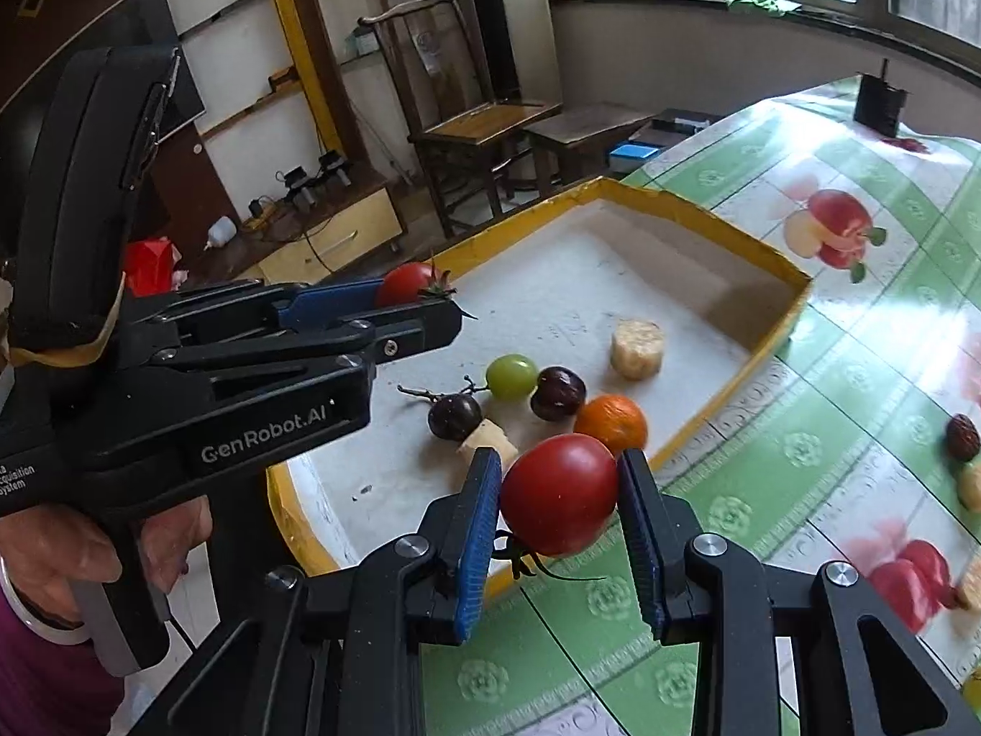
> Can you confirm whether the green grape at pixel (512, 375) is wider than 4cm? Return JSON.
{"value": false}
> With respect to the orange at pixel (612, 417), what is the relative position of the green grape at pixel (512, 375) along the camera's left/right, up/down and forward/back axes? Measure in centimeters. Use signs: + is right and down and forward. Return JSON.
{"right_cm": -4.8, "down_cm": -1.7, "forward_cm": 3.6}
